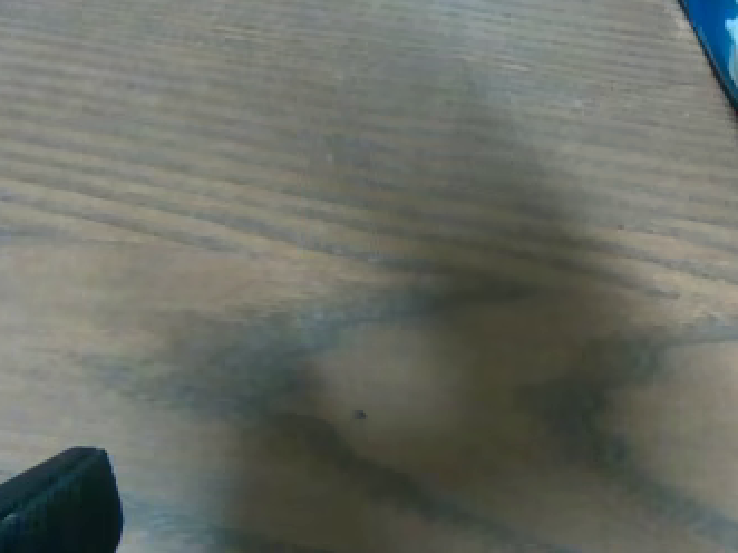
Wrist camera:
Q1. How far into the scene is point x=690, y=333, counting from the camera in centimetres? No need to be exact.
A1. 20 centimeters.

Q2. Let me know the depth of point x=277, y=65. Answer in centimetres. No need to be exact.
A2. The depth is 24 centimeters.

Q3. From where the camera is, is point x=683, y=520 the more distant one compared to point x=192, y=101? Write 1 for yes and 0 for no.
A3. 0

Q4. Range to point x=123, y=262 in centimetres? No need to be exact.
A4. About 22 centimeters from the camera.

